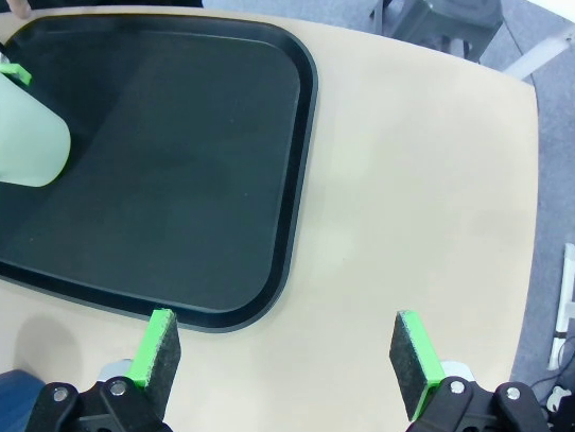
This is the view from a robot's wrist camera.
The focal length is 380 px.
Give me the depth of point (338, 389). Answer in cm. 30.5 cm
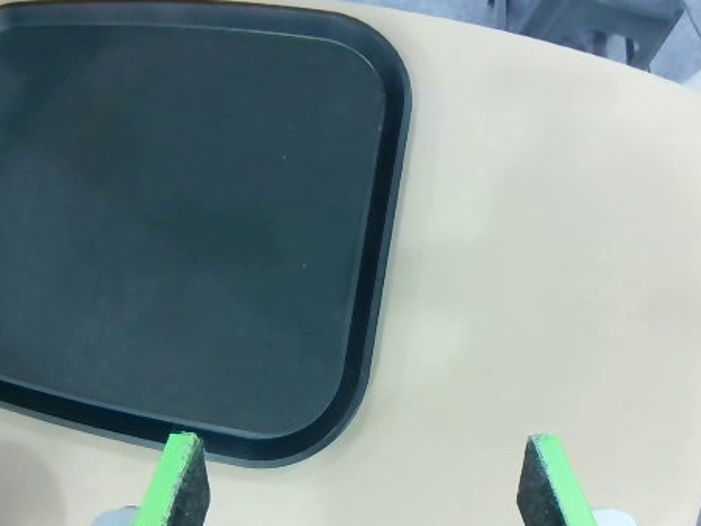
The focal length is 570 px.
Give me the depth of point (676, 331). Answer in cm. 31.4 cm
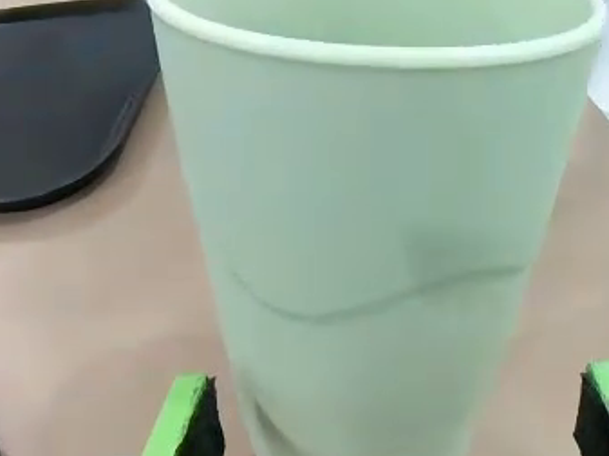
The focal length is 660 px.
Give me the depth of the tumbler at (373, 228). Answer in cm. 10.2 cm
